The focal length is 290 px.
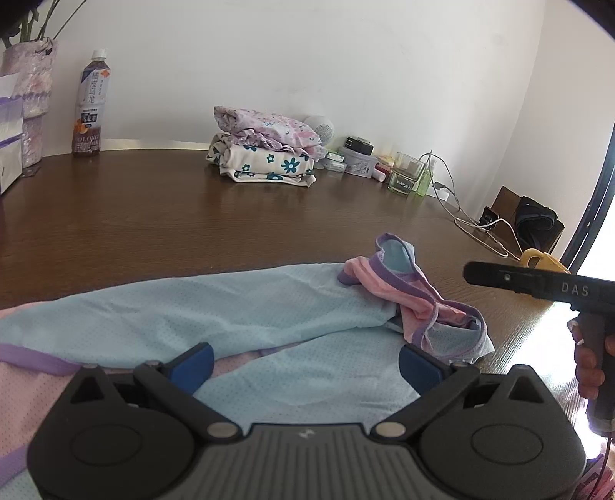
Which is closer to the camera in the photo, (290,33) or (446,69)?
(290,33)

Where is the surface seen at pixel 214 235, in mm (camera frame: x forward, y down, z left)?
(279, -44, 95)

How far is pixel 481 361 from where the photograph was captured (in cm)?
23.1

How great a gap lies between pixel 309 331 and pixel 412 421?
13.6cm

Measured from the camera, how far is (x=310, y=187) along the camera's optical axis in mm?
513

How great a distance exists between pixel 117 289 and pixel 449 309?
10.34 inches

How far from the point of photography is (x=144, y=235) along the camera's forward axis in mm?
242

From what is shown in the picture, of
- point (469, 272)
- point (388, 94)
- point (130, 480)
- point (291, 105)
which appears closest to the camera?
point (130, 480)

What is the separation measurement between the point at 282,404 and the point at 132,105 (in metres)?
0.615

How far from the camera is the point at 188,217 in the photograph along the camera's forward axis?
29.4 centimetres

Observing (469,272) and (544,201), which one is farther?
(544,201)

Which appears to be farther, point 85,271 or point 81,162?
point 81,162

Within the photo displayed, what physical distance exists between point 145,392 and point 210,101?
633 mm

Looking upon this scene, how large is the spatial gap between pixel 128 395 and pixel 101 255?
18.0 centimetres

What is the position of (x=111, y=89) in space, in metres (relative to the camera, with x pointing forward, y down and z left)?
(0.373, -0.378, 0.391)

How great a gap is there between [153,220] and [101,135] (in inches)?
15.10

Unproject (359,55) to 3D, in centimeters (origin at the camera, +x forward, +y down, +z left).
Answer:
(59.4, -60.3, -14.0)

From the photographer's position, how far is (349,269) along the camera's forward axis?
248 mm

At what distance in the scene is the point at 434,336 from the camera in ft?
0.709

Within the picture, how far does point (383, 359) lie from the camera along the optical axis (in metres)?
0.194

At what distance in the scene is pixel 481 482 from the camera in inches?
1.45

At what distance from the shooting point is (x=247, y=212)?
0.343 meters

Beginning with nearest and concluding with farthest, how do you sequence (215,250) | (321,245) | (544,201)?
(215,250) < (321,245) < (544,201)
